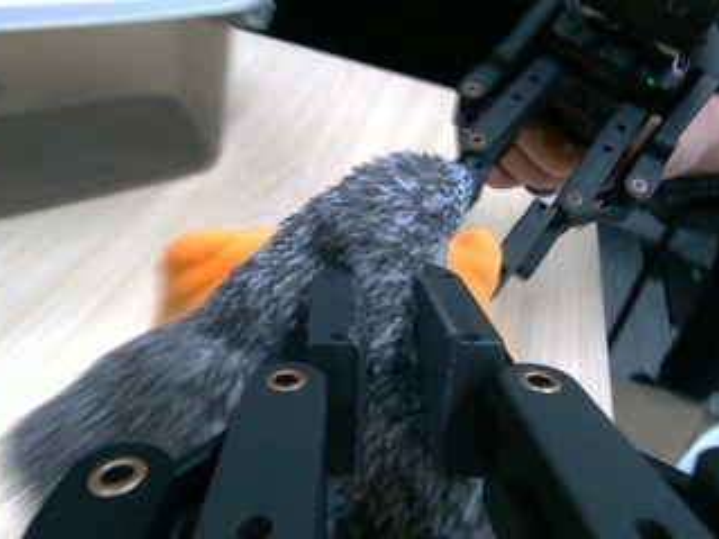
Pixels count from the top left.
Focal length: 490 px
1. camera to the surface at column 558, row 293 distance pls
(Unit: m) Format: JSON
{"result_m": 0.334}
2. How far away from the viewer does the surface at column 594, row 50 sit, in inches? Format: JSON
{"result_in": 7.2}
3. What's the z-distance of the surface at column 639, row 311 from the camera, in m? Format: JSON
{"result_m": 1.272}
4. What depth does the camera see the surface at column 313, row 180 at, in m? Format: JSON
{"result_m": 0.372}
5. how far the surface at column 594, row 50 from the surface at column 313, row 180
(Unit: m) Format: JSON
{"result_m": 0.226}
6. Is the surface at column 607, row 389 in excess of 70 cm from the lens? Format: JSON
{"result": false}
